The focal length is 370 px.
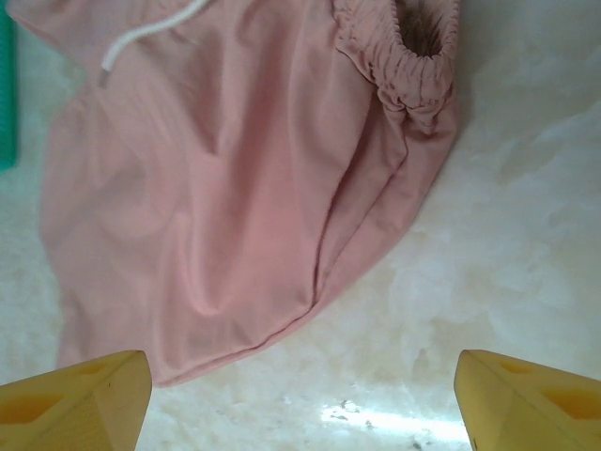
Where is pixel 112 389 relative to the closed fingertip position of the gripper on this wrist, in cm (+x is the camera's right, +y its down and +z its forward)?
(-4.0, -0.2, -1.7)

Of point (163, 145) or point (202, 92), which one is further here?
point (163, 145)

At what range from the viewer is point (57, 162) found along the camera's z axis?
454 millimetres

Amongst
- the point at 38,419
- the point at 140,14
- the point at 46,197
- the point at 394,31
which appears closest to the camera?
the point at 38,419

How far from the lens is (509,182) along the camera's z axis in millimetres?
171

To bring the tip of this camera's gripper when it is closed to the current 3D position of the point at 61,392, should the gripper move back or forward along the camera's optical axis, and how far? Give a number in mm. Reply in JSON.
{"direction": "back", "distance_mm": 24}

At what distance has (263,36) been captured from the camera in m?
0.219

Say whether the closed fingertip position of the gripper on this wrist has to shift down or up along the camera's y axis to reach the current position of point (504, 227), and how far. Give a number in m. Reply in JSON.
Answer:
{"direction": "up", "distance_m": 0.036}

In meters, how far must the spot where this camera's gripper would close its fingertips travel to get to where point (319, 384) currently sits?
0.150

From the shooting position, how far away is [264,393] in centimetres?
25.6

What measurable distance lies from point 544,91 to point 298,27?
5.27 inches

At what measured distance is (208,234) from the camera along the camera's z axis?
25.4 cm

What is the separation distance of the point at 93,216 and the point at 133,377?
36.8cm

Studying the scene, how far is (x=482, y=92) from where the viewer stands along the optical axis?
7.03 inches

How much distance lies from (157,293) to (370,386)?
0.202 m

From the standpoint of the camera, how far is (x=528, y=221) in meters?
0.167

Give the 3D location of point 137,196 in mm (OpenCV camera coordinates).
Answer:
(-155, -31, 349)

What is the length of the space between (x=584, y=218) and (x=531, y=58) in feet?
0.248

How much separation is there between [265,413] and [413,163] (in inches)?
7.60

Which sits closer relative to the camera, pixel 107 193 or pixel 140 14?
pixel 140 14

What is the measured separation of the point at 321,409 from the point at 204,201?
0.151 meters

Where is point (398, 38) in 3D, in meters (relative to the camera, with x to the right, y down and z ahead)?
(0.042, -0.082, 0.156)

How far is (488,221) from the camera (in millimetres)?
176

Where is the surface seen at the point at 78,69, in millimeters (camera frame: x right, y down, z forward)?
(-258, -185, 424)

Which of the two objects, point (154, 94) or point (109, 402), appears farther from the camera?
point (154, 94)

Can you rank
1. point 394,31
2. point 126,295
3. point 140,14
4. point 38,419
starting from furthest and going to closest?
point 126,295 > point 140,14 > point 394,31 > point 38,419

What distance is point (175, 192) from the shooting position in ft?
1.007
